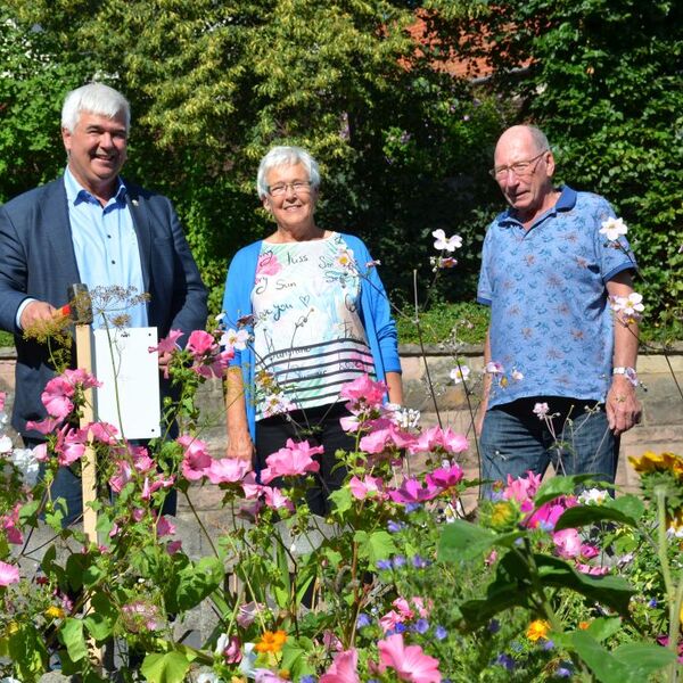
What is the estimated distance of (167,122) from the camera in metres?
10.9

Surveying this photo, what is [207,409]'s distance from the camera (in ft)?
25.2

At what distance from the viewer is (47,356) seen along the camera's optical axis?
3.82 m

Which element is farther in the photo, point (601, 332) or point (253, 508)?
point (601, 332)

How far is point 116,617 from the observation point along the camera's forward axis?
2.31 m

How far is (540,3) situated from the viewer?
10.5 m

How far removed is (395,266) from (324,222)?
888 millimetres

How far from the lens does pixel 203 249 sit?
11.1 meters

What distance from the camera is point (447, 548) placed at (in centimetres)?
140

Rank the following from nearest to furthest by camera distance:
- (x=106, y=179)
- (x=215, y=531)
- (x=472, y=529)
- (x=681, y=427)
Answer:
1. (x=472, y=529)
2. (x=106, y=179)
3. (x=215, y=531)
4. (x=681, y=427)

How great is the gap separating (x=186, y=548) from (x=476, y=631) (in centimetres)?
180

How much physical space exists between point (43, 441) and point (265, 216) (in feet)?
26.0

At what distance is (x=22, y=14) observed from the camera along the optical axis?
40.1 ft

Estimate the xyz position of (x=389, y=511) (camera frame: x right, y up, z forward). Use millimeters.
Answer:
(85, -298, 2332)

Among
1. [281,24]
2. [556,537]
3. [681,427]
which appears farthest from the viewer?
[281,24]

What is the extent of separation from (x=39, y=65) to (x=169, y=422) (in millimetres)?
10366

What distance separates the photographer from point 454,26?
12281 mm

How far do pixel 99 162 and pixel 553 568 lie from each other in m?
2.65

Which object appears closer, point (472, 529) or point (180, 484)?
point (472, 529)

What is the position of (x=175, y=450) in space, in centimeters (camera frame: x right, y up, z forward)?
(-30, -20, 241)

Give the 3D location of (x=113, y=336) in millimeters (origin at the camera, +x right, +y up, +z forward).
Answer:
(-568, 13, 3318)

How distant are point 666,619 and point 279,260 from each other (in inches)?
77.7

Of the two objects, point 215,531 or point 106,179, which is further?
point 215,531
